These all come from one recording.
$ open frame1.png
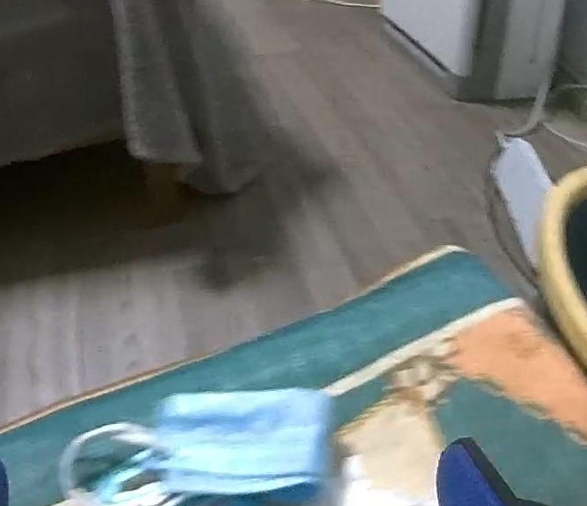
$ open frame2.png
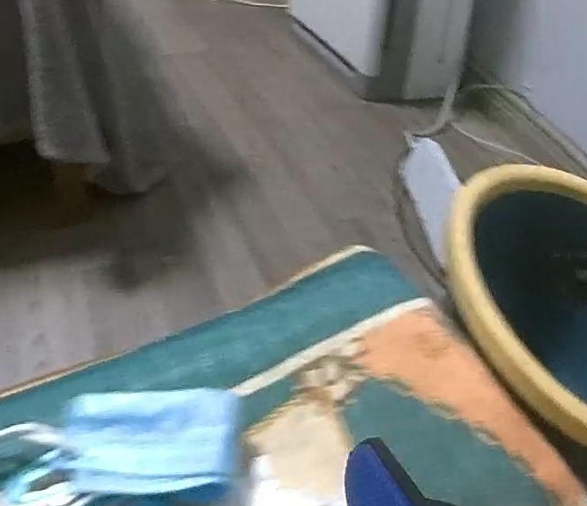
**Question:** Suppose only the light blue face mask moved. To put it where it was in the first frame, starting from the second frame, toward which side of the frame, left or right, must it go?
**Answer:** Right

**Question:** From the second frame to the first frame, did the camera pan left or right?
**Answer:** Left

